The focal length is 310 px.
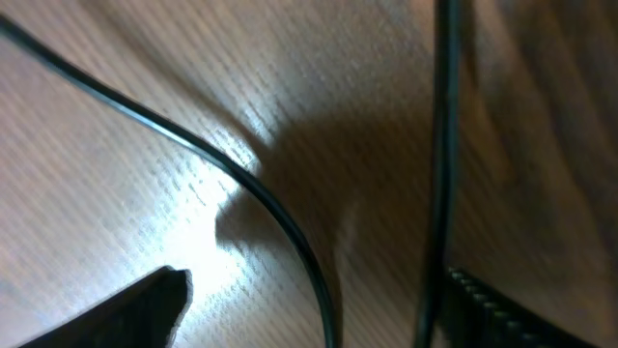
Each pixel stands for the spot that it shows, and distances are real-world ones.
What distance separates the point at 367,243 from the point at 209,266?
0.058 meters

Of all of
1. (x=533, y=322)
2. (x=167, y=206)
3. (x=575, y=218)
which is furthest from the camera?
(x=167, y=206)

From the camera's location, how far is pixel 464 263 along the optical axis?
97mm

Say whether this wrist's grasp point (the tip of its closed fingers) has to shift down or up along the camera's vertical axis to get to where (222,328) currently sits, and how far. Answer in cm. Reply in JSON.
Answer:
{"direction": "down", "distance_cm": 2.6}

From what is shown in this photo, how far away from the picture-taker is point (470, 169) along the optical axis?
8.8 cm

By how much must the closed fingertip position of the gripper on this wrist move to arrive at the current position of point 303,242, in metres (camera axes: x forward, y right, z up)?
(0.008, -0.002, 0.012)

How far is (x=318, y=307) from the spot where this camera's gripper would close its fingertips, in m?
0.022

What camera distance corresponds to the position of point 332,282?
0.351ft

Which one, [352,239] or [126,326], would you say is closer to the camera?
[126,326]

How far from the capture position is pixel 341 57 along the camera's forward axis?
0.086 metres

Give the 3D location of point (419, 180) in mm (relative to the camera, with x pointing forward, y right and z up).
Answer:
(91, 31, -2)

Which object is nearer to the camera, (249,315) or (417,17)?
(417,17)

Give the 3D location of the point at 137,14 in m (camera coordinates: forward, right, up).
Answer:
(0.092, -0.052, 0.047)

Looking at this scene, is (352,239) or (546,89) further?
(352,239)

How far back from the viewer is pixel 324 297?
108 mm

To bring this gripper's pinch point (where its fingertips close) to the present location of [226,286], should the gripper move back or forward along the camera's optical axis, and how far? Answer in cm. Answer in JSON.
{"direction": "forward", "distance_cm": 2.0}

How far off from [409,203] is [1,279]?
0.175 metres

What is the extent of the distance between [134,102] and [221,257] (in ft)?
0.194

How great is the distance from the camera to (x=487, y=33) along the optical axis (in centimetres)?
7.8

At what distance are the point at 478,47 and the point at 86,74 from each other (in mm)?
117

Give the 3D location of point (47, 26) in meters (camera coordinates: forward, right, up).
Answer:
(0.098, -0.083, 0.047)

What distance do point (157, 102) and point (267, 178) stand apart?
0.042m

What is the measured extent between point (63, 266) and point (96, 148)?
58 millimetres

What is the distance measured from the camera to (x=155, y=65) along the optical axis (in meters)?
0.095

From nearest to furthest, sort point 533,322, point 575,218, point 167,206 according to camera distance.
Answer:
point 533,322
point 575,218
point 167,206

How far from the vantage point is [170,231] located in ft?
0.369

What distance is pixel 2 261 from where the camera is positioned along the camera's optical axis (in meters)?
0.133
